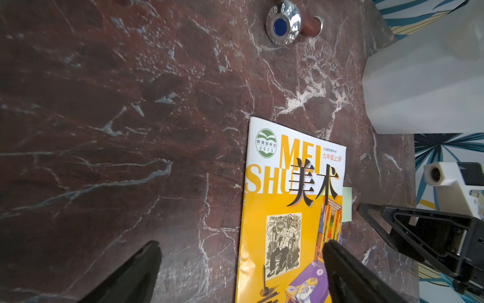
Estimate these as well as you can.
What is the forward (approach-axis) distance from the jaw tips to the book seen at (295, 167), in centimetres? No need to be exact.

12 centimetres

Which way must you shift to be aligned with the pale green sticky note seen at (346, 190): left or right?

Right

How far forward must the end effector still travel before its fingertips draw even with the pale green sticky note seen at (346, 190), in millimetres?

160 millimetres

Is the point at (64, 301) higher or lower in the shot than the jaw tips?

Lower

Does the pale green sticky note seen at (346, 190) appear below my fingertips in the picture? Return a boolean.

False

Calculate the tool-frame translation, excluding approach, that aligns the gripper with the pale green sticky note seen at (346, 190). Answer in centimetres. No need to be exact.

Right: 17 centimetres, down: 9 centimetres

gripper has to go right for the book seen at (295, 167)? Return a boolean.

True

